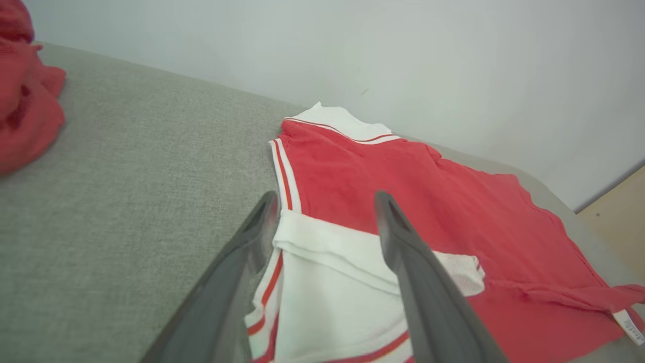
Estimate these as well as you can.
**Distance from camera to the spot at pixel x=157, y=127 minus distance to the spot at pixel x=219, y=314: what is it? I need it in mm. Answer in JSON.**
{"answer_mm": 131}

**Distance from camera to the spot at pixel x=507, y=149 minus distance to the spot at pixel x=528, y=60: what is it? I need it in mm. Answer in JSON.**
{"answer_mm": 182}

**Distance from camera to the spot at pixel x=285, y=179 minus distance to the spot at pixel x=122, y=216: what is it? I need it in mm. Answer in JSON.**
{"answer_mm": 68}

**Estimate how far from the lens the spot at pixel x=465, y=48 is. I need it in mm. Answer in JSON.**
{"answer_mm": 489}

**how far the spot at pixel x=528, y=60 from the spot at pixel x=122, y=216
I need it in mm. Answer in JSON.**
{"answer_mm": 769}

